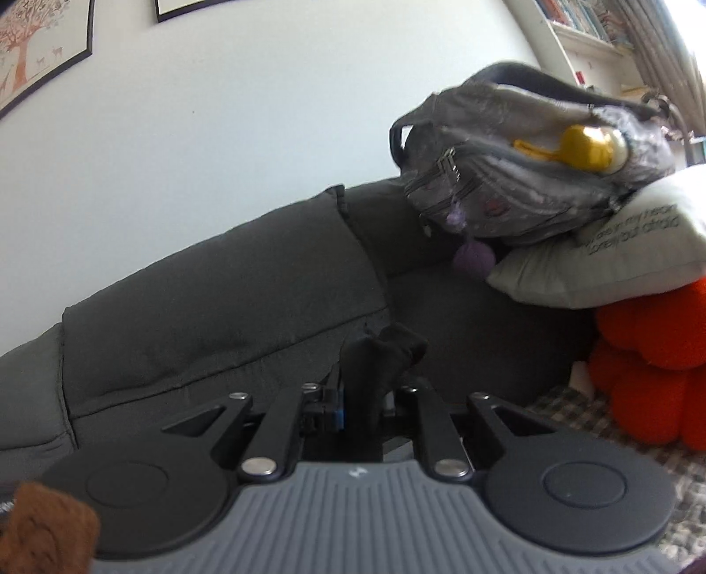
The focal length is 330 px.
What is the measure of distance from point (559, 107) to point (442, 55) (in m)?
0.613

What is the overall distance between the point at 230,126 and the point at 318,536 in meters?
0.716

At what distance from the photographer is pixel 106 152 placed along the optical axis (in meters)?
0.509

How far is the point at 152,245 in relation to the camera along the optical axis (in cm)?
56.8

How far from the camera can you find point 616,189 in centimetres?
29.0

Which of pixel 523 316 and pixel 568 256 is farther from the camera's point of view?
pixel 523 316

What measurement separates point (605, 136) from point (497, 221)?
0.583 ft

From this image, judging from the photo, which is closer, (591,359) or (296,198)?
(591,359)

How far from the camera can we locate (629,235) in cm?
25.3

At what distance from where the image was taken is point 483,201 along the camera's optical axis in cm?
34.4

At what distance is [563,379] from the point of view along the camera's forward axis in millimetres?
455

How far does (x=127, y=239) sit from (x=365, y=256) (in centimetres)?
49.2

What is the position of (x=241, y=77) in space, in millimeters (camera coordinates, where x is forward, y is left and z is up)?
(575, 250, 471)

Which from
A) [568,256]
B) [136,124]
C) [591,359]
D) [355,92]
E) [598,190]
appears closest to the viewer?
[598,190]

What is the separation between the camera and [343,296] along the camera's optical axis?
17.13 inches

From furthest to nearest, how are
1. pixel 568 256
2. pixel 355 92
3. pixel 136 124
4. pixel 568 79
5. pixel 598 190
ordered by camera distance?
pixel 568 79
pixel 355 92
pixel 136 124
pixel 568 256
pixel 598 190

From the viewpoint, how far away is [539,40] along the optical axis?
77.7cm

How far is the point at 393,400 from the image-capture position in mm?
100

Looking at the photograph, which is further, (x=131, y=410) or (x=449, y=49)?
(x=449, y=49)

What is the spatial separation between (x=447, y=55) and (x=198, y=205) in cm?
75.5

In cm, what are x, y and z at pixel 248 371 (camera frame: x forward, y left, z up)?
(39.1, 13.5, -10.0)

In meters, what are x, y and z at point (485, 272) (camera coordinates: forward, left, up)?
(0.355, -0.149, 0.023)

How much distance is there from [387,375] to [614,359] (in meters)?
0.440
